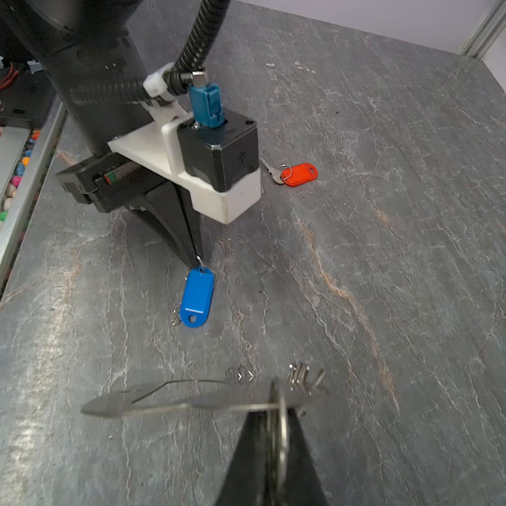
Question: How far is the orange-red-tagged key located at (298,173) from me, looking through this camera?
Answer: 0.361 meters

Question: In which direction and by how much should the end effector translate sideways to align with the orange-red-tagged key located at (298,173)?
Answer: 0.039 meters to the right

